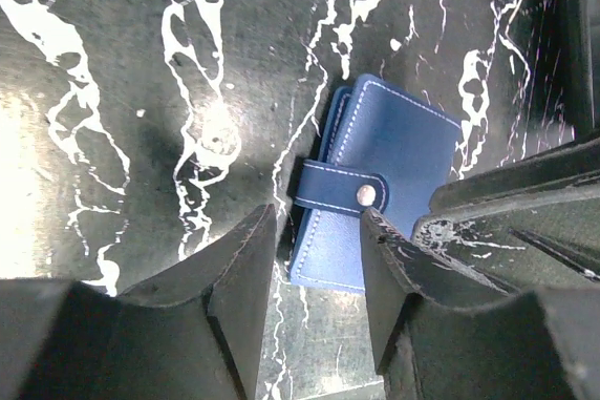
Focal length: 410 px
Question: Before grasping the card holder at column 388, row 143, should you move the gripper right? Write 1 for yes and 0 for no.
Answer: 1

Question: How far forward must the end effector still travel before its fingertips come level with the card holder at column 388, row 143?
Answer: It's 5.7 centimeters.

